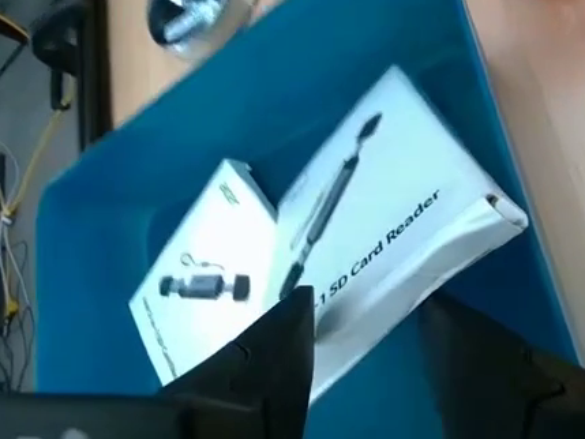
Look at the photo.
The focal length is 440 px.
Depth to point 152,386, please.
1. 27.3 centimetres
2. 48.2 centimetres
3. 149.5 centimetres
4. 84.9 centimetres
1
What is the depth value of point 404,409?
1. 6.7 centimetres
2. 10.8 centimetres
3. 17.5 centimetres
4. 28.3 centimetres
3
distance camera point 315,209
1. 16.9 centimetres
2. 145.4 centimetres
3. 71.0 centimetres
4. 34.7 centimetres
1
